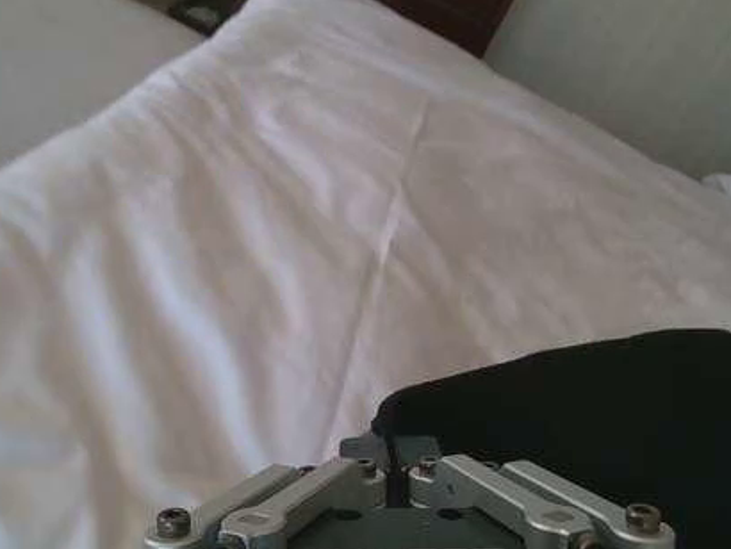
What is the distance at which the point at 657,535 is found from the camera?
0.15 metres

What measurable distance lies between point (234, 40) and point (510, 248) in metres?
0.48

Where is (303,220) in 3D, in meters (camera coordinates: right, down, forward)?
(-0.054, -0.047, 0.617)

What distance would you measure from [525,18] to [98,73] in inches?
100.81

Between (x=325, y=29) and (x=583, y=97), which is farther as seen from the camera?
(x=583, y=97)

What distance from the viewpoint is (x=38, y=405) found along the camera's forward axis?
351 millimetres

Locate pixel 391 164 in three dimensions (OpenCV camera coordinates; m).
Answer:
(0.028, -0.119, 0.770)

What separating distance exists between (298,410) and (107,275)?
0.516 ft

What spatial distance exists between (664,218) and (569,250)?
0.35 m

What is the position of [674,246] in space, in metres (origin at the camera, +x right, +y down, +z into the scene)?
(0.429, -0.038, 0.984)

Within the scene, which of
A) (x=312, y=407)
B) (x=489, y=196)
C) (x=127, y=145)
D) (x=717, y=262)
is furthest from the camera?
(x=717, y=262)

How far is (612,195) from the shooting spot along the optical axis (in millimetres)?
1063

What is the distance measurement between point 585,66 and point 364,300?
121.20 inches

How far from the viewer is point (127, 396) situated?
38.2cm

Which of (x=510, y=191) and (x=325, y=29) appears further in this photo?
(x=325, y=29)

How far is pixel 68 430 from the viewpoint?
34.6 centimetres

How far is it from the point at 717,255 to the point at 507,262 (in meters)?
0.49

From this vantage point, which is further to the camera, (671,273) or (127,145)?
(671,273)

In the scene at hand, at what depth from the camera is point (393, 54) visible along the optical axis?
1148mm

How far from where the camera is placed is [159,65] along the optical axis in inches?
46.98

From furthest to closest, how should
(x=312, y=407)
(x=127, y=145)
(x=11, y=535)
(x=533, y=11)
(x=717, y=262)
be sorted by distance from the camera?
1. (x=533, y=11)
2. (x=717, y=262)
3. (x=127, y=145)
4. (x=312, y=407)
5. (x=11, y=535)

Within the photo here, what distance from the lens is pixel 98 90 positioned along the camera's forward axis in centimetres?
102.6

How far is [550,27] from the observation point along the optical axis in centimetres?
321.1
